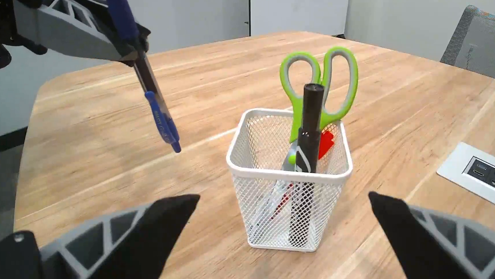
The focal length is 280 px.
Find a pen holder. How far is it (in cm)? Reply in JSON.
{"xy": [285, 209], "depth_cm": 22.6}
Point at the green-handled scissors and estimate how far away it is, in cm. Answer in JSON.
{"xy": [351, 94], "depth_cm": 26.3}
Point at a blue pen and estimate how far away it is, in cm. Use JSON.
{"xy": [118, 7], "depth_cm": 14.0}
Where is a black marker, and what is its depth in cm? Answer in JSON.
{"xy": [308, 140], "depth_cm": 21.2}
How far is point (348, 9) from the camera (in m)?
2.920
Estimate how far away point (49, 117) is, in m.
0.460
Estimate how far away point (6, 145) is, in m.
1.490
